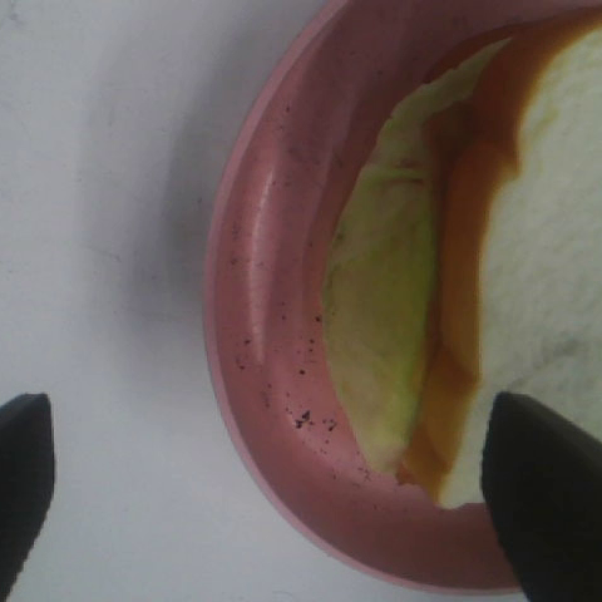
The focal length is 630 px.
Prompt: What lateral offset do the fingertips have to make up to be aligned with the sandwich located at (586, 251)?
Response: Right by 8.2 cm.

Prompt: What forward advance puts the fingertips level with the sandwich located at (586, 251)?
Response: 5.1 cm.

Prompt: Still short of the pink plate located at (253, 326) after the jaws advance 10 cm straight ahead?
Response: No.

